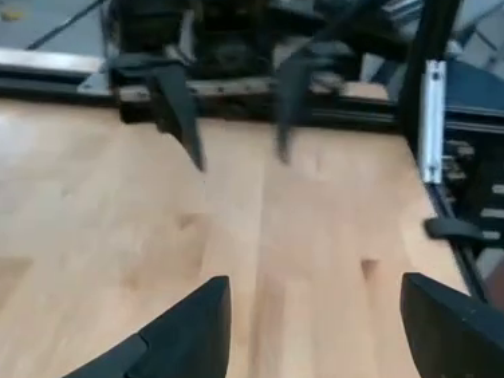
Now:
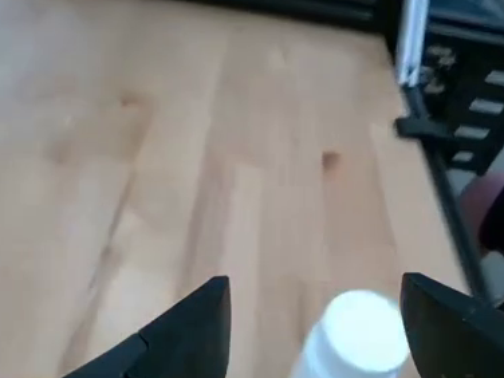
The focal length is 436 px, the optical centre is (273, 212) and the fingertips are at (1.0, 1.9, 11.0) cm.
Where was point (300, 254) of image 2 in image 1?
[350, 363]
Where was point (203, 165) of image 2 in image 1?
[257, 282]
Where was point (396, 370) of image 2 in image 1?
out of view
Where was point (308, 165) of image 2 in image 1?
[349, 273]
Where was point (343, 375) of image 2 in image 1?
out of view
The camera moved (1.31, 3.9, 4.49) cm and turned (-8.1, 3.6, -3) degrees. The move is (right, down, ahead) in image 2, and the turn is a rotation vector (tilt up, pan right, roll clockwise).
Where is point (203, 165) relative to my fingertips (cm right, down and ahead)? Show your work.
Same point in image 1: (257, 282)
Lens distortion: small
Without the rotation = (257, 282) rotated by (8.1, -3.6, 3) degrees = (228, 218)
Disparity in y = 218 - 165 = 53 px
Pixels from centre = 218 - 212 = 6 px
Depth = (focal length * move down - pixels from centre * move ahead) / disparity = (436 * 3.9 - 6 * 4.49) / 53 = (1700.4 - 26.94) / 53 = 1673.46 / 53 = 31.6 cm
Right of the camera = (x - centre x) * depth / focal length = (203 - 273) * 31.6 / 436 = -5.1 cm
Down from the camera = (y - centre y) * depth / focal length = (165 - 212) * 31.6 / 436 = -3.4 cm
From the fingertips = (right, down, depth) - fingertips = (-5.1, -3.4, 31.6) - (1.0, 1.9, 11.0) = (-6.1, -5.3, 20.6) cm
Between the fingers? no
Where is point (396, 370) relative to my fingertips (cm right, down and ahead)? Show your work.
Same point in image 1: out of view, so can't triangulate
Depth by eye ≈ 16.7 cm
Right of the camera = (x - centre x) * depth / focal length = (396 - 273) * 16.7 / 436 = 4.7 cm
Down from the camera = (y - centre y) * depth / focal length = (370 - 212) * 16.7 / 436 = 6.1 cm
From the fingertips = (right, down, depth) - fingertips = (4.7, 6.1, 16.7) - (1.0, 1.9, 11.0) = (3.7, 4.2, 5.7) cm
Between the fingers? no
